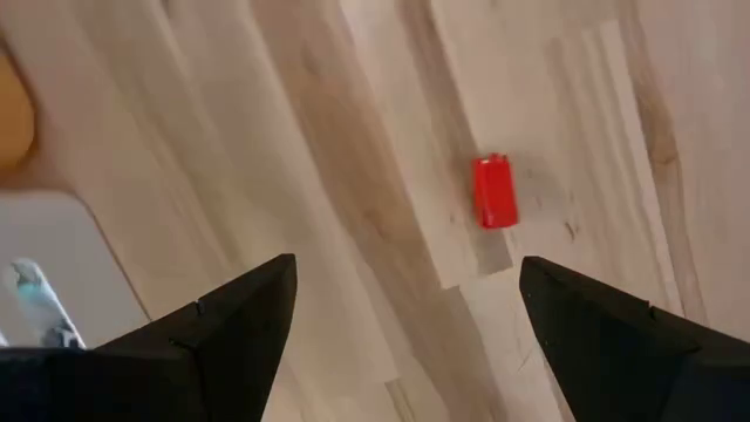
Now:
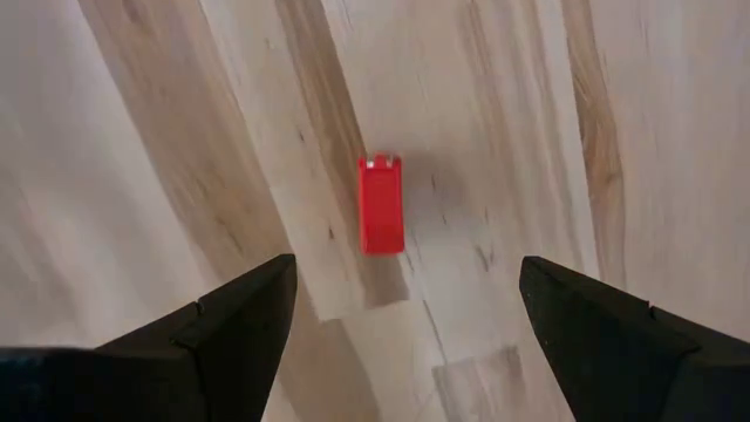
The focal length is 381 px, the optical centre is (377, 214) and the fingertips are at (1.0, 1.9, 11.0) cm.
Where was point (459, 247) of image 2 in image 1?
[551, 222]
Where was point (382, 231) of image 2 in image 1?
[497, 211]
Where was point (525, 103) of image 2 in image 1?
[598, 113]
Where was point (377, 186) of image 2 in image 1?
[491, 177]
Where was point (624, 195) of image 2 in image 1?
[681, 175]
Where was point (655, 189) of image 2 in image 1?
[707, 168]
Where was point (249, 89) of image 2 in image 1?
[391, 114]
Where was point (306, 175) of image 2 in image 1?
[432, 174]
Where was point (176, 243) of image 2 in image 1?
[334, 236]
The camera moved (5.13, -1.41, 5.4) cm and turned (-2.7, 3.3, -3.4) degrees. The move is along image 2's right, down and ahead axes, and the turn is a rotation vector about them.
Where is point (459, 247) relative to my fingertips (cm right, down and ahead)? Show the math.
Match in image 1: (551, 222)
Lens distortion: small
Without the rotation = (551, 222) rotated by (2.7, -3.3, 3.4) degrees = (525, 213)
Disparity in x = 525 - 459 = 66 px
Pixels from centre = 525 - 377 = 148 px
Depth = (focal length × move right - pixels from centre × move ahead) / disparity = (381 × 5.13 - 148 × 5.4) / 66 = (1954.53 - 799.2) / 66 = 1155.33 / 66 = 17.5 cm
Right of the camera = (x - centre x) × depth / focal length = (459 - 377) × 17.5 / 381 = 3.8 cm
Down from the camera = (y - centre y) × depth / focal length = (247 - 214) × 17.5 / 381 = 1.5 cm
From the fingertips = (right, down, depth) - fingertips = (3.8, 1.5, 17.5) - (1.0, 1.9, 11.0) = (2.8, -0.4, 6.5) cm
If I closed now, would that point be between the fingertips? no
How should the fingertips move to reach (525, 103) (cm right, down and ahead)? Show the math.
Match in image 1: (598, 113)
Lens distortion: small
Without the rotation = (598, 113) rotated by (2.7, -3.3, 3.4) degrees = (578, 110)
Disparity in x = 578 - 525 = 53 px
Pixels from centre = 578 - 377 = 201 px
Depth = (focal length × move right - pixels from centre × move ahead) / disparity = (381 × 5.13 - 201 × 5.4) / 53 = (1954.53 - 1085.4) / 53 = 869.13 / 53 = 16.4 cm
Right of the camera = (x - centre x) × depth / focal length = (525 - 377) × 16.4 / 381 = 6.4 cm
Down from the camera = (y - centre y) × depth / focal length = (103 - 214) × 16.4 / 381 = -4.8 cm
From the fingertips = (right, down, depth) - fingertips = (6.4, -4.8, 16.4) - (1.0, 1.9, 11.0) = (5.4, -6.7, 5.4) cm
If I closed now, would that point be between the fingertips? no
